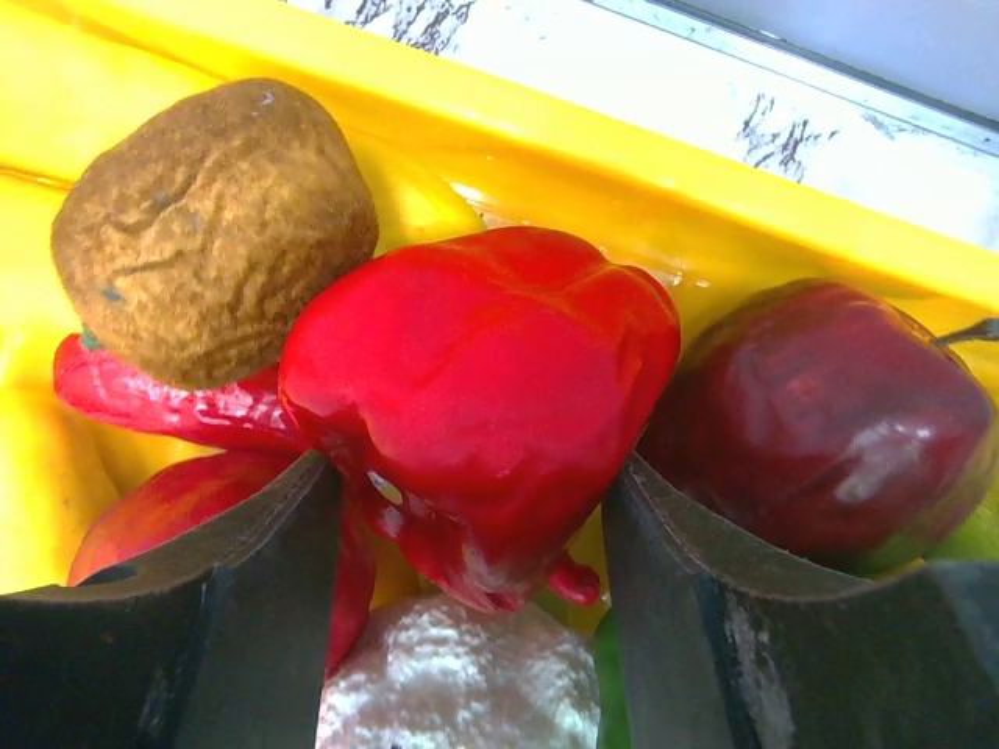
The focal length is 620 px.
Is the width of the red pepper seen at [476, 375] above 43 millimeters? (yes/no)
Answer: yes
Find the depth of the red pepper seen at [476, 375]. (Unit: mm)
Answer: Its depth is about 103 millimeters.
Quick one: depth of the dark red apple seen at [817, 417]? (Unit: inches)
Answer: About 4.9 inches.
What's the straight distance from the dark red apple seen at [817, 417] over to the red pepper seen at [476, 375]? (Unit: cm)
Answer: 7.2 centimeters
